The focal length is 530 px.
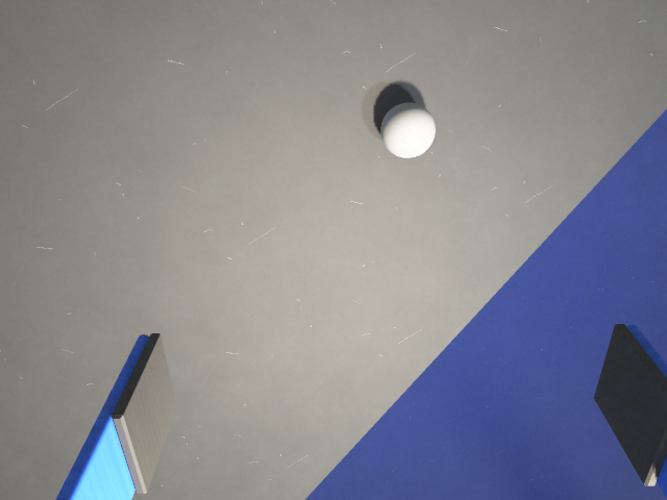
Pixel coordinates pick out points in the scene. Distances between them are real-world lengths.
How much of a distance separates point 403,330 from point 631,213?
3.323 ft

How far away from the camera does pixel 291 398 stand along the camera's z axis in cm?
48.6

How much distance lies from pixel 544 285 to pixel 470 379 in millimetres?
299

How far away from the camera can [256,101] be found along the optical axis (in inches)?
15.06

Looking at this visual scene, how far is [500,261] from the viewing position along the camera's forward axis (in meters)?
0.474

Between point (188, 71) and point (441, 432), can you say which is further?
point (441, 432)

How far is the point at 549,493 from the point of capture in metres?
1.573

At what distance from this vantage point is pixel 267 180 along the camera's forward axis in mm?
406

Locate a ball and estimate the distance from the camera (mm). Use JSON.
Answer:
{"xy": [408, 130], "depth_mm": 372}

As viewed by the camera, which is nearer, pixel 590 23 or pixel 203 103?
pixel 203 103

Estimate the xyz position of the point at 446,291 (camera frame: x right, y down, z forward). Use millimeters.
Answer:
(101, 37, 474)

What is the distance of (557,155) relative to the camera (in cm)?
44.5

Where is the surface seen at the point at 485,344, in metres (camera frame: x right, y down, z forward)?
(0.376, 0.234, 1.317)

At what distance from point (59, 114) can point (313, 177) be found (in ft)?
0.595

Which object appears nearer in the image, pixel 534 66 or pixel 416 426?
pixel 534 66

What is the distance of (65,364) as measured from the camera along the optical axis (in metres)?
0.431

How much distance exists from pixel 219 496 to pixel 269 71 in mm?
395

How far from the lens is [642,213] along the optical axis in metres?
1.258
